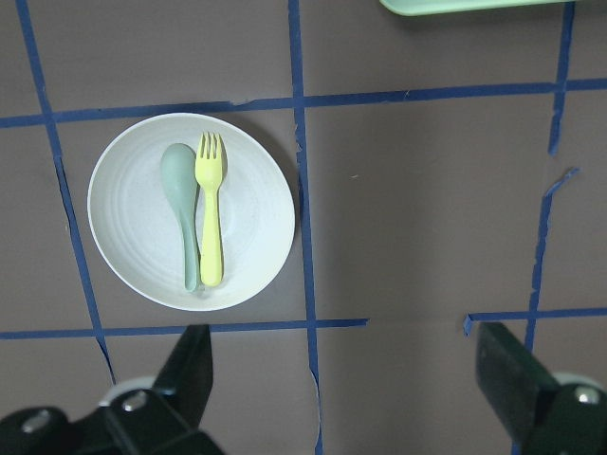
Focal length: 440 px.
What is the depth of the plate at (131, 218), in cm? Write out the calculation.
Real size ≈ 19.8 cm
Edges: (116, 137), (265, 286)
Size in pixels = √((265 - 116)² + (286 - 137)²) = 211 px
Distance from the camera = focal length · real size / size in pixels = 440 · 19.8 / 211 = 41.3 cm
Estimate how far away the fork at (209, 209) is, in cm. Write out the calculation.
Real size ≈ 15.4 cm
Edges: (209, 133), (209, 285)
Size in pixels = 285 - 133 = 152 px
Distance from the camera = focal length · real size / size in pixels = 440 · 15.4 / 152 = 44.6 cm
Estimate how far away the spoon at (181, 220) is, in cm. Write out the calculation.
Real size ≈ 14.7 cm
Edges: (176, 144), (187, 290)
Size in pixels = √((187 - 176)² + (290 - 144)²) = 146 px
Distance from the camera = focal length · real size / size in pixels = 440 · 14.7 / 146 = 44.3 cm
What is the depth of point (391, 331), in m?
0.489
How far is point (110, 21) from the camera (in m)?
0.396
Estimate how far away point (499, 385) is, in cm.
12.6
